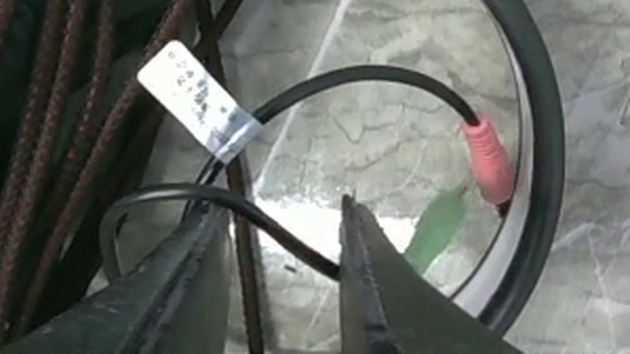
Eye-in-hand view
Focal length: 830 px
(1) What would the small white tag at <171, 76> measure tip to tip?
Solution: 2.6 centimeters.
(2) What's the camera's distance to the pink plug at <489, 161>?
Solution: It's roughly 20.9 centimeters from the lens.
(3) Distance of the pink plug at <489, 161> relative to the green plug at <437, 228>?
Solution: ~2.8 centimeters
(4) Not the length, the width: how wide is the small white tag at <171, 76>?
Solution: 1.1 centimeters
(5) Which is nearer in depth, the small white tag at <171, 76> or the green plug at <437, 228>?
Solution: The small white tag.
